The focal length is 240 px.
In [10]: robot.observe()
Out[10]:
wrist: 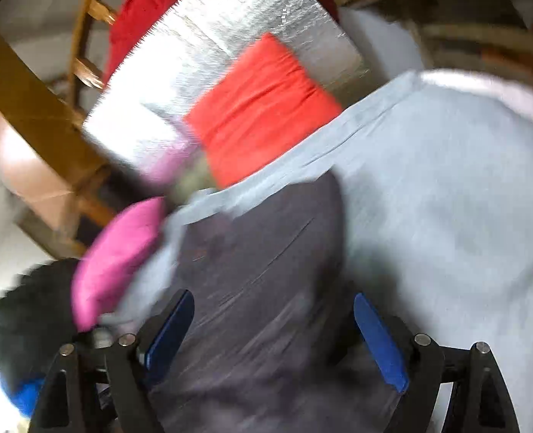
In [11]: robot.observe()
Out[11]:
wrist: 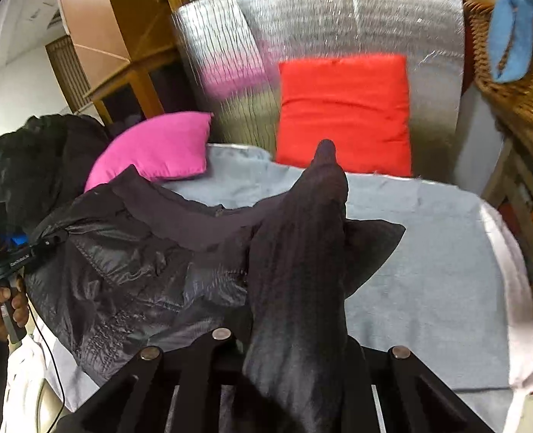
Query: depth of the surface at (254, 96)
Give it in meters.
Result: Approximately 0.837 m.
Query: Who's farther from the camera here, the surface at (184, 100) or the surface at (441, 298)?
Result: The surface at (184, 100).
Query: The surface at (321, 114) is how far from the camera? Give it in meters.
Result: Approximately 0.622 m.
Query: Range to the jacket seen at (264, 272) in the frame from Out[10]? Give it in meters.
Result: Approximately 0.245 m.
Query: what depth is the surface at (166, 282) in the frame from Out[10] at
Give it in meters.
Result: Approximately 0.503 m.
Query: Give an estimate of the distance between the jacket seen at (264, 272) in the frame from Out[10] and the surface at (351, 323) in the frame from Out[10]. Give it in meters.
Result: Approximately 0.115 m.
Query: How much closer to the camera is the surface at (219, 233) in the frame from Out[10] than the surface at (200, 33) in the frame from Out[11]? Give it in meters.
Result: 0.254 m.
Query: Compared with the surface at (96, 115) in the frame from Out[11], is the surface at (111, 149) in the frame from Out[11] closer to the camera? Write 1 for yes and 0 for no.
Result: 1
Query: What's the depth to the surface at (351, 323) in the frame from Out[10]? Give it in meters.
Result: Approximately 0.152 m.
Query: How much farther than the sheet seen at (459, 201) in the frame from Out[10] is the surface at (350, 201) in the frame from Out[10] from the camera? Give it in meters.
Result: Approximately 0.102 m.
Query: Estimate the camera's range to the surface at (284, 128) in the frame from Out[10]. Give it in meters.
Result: Approximately 0.556 m.
